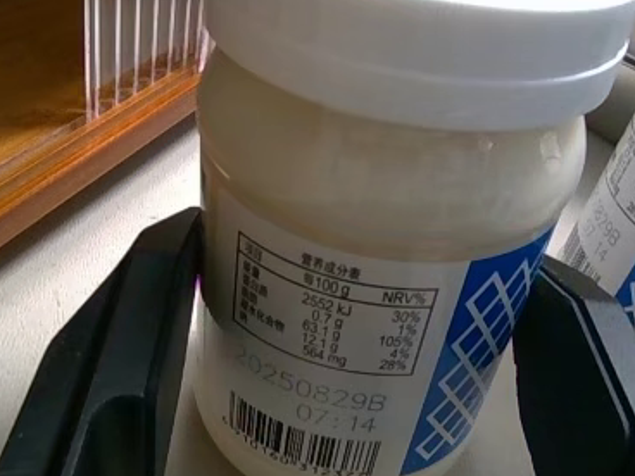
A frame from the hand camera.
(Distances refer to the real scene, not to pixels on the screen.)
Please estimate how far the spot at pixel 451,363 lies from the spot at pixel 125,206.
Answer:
Close to 11.5 cm.
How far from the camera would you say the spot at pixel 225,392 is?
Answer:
It's roughly 10.9 cm from the lens.
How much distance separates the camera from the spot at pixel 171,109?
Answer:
It's 19.8 cm away.
